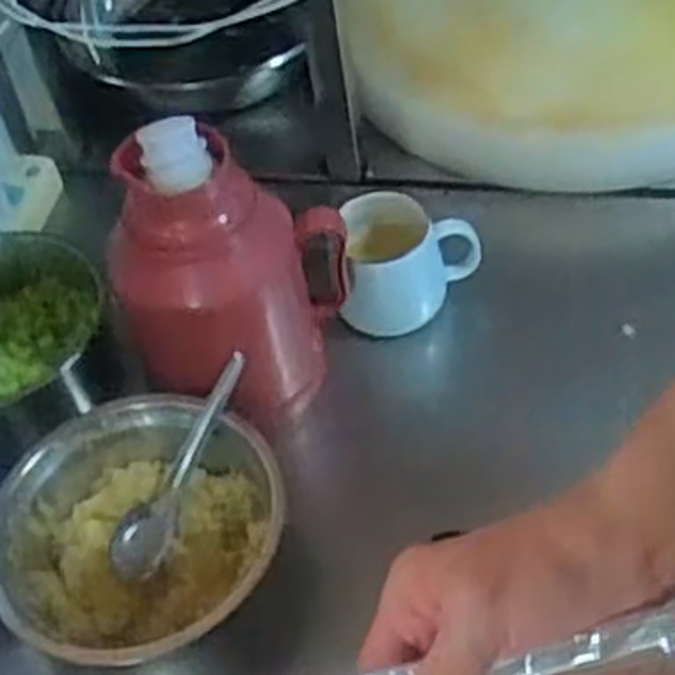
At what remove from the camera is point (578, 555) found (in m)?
0.419

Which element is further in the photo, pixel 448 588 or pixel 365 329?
pixel 365 329

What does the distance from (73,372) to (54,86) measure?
323 mm

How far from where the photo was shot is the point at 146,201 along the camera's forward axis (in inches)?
28.41

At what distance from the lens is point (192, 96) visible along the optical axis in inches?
41.80

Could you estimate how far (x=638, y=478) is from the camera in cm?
43.0

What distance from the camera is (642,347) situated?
0.896 metres

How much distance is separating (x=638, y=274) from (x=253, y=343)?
0.351m

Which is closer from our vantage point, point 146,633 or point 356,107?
point 146,633

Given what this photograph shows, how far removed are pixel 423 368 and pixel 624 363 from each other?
0.160 metres

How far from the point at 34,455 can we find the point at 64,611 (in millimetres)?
107

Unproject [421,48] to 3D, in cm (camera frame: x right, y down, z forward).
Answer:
(7.9, -27.2, 104.9)

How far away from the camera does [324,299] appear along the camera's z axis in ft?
2.814

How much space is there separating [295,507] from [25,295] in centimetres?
30.4

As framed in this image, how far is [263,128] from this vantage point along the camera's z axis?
3.637 feet

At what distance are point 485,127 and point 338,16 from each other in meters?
0.222

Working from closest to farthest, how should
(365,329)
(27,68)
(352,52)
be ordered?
(365,329) < (27,68) < (352,52)

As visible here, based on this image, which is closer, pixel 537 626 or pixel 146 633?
pixel 537 626

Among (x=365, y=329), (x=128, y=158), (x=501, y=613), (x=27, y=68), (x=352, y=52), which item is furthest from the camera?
(x=352, y=52)

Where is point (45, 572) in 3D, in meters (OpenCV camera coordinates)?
(-0.192, 0.155, 0.762)

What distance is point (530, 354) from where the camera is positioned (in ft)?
2.970

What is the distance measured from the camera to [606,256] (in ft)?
3.142

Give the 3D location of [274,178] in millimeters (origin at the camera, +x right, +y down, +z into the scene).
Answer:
(-56, -143, 1008)
